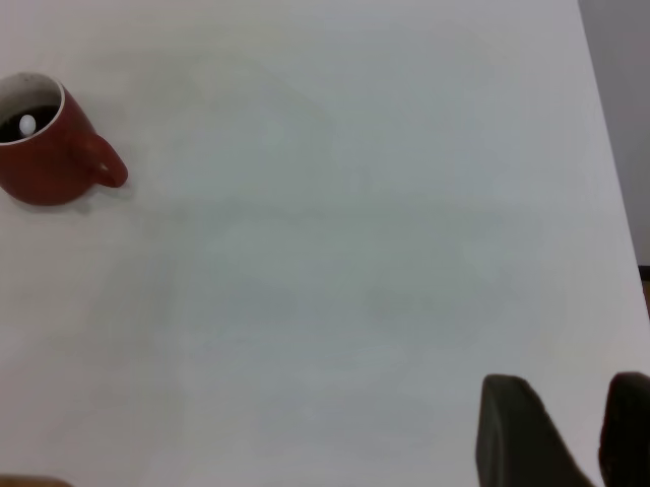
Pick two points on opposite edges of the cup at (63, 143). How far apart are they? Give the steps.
Actual size ≈ 10.6 cm
Endpoints: (63, 86), (63, 203)
Size in pixels = 203 - 86 = 117 px
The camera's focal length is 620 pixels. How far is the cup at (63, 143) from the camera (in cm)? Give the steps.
Distance from the camera = focal length · actual size / size in pixels = 620 · 10.6 / 117 = 56.2 cm
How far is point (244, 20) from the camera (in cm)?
66.9
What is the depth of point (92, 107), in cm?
60.5
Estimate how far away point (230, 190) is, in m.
0.563
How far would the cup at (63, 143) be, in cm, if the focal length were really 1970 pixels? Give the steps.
Distance from the camera = focal length · actual size / size in pixels = 1970 · 10.6 / 117 = 178.5 cm
